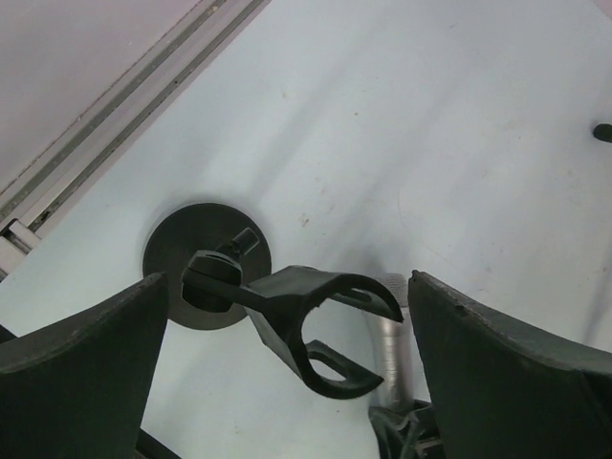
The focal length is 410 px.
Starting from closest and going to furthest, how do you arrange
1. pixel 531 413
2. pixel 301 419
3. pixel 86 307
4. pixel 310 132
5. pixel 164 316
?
1. pixel 531 413
2. pixel 164 316
3. pixel 86 307
4. pixel 301 419
5. pixel 310 132

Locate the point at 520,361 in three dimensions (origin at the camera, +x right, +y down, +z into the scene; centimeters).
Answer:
(4.0, 2.5, 7.8)

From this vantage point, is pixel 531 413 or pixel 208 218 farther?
pixel 208 218

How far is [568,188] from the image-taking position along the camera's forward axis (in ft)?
1.610

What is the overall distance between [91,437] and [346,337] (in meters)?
0.333

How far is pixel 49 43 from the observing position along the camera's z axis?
1.008ft

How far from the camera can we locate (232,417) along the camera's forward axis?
375 mm

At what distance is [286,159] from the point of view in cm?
41.0

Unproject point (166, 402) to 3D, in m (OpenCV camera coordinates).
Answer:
(-0.125, 0.155, 0.362)

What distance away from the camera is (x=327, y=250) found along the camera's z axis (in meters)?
0.411

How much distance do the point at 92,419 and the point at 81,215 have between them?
31.4 cm

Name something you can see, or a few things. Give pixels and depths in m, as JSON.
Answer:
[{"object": "metal frame rail", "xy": [76, 144], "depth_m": 0.392}]

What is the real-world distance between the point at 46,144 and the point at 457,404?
1.437 feet

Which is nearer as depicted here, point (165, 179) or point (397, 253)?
point (165, 179)

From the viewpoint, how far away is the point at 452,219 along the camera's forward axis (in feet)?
1.472

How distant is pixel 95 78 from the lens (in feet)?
1.282

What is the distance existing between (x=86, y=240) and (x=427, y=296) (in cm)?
32.8

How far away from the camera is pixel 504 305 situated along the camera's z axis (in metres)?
0.453
